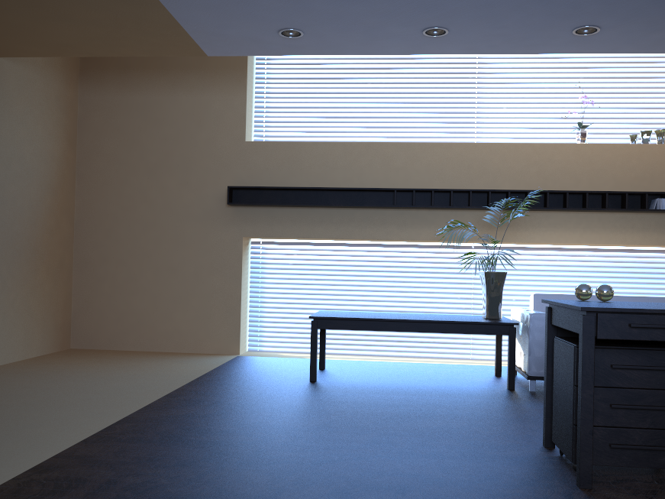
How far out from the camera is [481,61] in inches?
323

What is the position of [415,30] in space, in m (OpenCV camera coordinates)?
(0.69, -1.80, 5.60)

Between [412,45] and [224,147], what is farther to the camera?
[224,147]

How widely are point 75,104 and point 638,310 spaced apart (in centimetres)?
704

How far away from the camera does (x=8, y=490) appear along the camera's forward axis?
121 inches

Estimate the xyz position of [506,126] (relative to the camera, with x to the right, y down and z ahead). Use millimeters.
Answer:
(2087, -1473, 8148)

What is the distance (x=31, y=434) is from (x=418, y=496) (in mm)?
2406

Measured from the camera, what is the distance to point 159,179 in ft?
26.7

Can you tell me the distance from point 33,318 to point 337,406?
3987 mm

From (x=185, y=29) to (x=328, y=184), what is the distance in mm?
2765

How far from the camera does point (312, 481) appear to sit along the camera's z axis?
10.8 ft

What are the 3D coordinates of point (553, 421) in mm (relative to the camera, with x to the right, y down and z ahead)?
(1294, 1008, 3963)

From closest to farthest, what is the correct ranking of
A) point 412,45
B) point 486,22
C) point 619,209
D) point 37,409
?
point 37,409, point 486,22, point 412,45, point 619,209

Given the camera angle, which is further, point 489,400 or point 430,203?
point 430,203

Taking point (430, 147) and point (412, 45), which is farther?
point (430, 147)

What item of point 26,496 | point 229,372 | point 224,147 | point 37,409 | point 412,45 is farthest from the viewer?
point 224,147

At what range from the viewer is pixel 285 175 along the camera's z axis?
315 inches

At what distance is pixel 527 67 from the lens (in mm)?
8131

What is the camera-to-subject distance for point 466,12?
520 cm

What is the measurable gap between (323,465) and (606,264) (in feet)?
18.3

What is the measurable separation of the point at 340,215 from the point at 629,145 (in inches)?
132

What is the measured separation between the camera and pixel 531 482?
3.39 m

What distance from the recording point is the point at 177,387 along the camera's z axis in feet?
19.0
